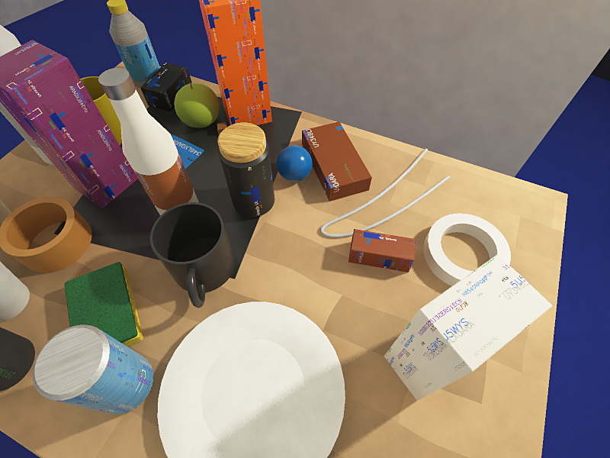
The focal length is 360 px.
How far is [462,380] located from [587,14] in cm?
68.5

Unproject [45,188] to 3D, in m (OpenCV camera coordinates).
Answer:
(-0.420, -0.065, 0.586)

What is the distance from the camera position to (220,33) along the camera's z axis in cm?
50.9

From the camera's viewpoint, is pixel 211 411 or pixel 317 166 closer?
pixel 211 411

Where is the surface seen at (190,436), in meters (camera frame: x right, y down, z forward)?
(-0.124, 0.223, 0.389)

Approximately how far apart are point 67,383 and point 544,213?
64.5 centimetres

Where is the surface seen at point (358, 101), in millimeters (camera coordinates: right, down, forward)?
(150, -356, 1008)

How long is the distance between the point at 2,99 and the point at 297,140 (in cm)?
40.6

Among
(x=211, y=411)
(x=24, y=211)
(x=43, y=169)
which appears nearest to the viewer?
(x=211, y=411)

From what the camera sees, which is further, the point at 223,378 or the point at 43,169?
the point at 43,169

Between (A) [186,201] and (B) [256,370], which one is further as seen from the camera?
(A) [186,201]

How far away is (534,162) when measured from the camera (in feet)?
6.025

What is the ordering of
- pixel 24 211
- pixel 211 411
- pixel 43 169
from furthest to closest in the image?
pixel 43 169 > pixel 24 211 > pixel 211 411

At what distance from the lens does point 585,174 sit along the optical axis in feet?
5.881

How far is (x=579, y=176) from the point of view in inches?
70.26

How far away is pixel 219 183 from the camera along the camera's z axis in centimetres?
59.0

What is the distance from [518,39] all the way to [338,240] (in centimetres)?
58.1

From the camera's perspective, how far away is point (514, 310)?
0.304 meters

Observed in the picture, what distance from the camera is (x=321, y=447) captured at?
0.381 meters

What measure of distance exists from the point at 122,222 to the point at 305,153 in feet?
0.976

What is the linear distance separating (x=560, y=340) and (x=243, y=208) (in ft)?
4.614

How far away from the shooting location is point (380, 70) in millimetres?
908

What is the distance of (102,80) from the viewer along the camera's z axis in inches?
14.31
